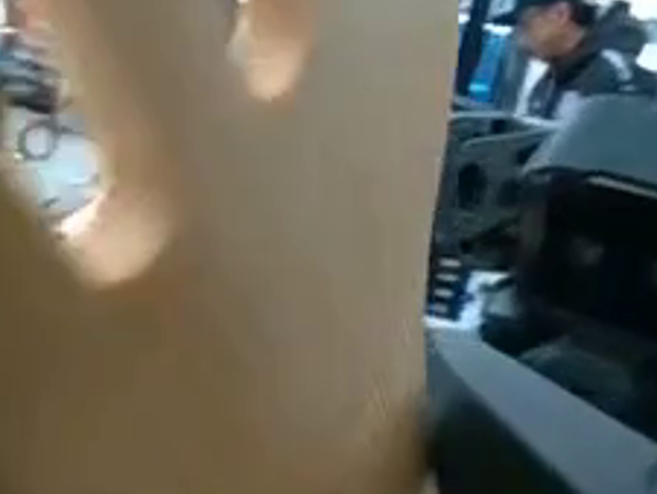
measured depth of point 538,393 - 9.0 cm
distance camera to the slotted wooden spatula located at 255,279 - 8.0 cm
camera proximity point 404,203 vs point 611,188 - point 404,203
